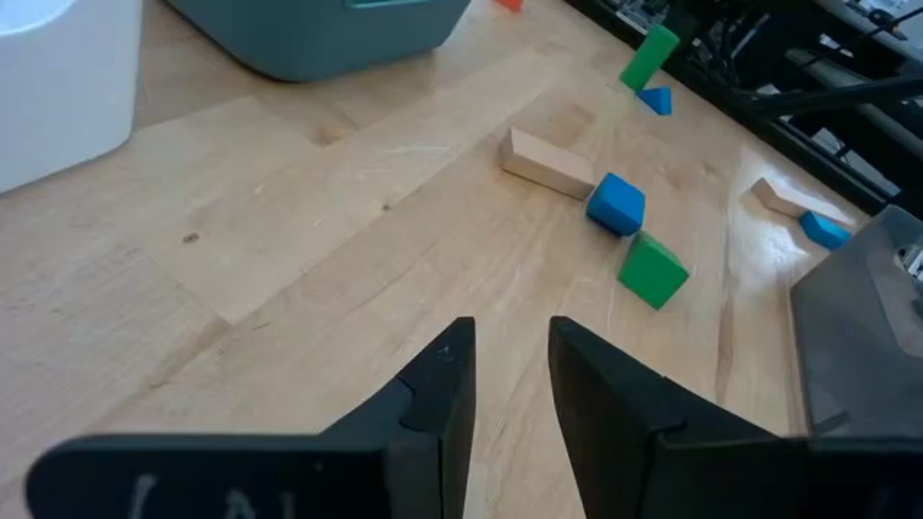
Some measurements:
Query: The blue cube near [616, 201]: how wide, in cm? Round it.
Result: 3 cm
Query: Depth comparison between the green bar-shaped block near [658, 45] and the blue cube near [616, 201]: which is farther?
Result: the green bar-shaped block
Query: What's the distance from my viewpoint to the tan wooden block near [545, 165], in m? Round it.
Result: 0.29 m
